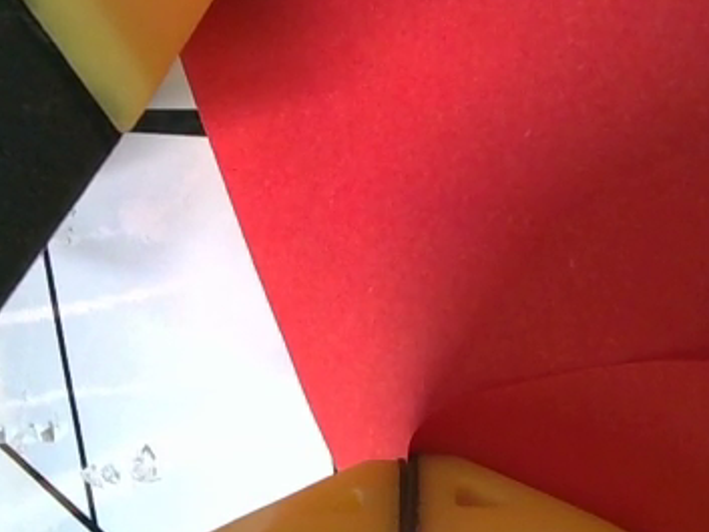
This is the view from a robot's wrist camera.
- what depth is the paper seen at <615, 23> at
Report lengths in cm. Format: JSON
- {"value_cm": 6.4}
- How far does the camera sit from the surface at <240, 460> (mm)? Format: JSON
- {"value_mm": 134}
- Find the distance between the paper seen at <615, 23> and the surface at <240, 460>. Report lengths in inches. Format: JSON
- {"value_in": 3.8}
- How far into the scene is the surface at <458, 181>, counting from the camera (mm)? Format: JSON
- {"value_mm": 82}
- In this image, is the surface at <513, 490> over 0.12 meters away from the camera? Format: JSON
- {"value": false}
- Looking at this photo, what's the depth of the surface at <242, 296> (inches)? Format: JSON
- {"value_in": 4.7}
